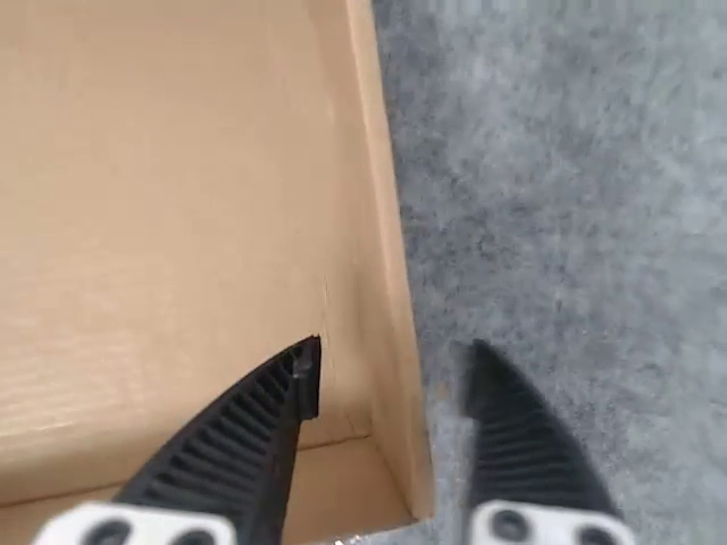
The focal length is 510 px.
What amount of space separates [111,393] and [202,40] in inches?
4.45

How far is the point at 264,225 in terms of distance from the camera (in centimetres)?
16.4

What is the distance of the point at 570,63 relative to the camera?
17.2 cm

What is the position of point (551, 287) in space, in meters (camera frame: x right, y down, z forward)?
(0.060, 0.005, 0.172)

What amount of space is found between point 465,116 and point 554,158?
1.31 inches

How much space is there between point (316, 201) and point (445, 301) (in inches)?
2.11

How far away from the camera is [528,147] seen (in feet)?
0.561

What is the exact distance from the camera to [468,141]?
169mm

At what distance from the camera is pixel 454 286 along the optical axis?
169 millimetres

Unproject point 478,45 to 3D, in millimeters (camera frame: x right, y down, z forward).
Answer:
(35, -75, 169)

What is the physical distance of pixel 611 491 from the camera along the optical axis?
0.171 meters

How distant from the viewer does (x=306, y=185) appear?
0.165 meters

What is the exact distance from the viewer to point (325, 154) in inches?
6.49

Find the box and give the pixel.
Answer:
(384, 206)
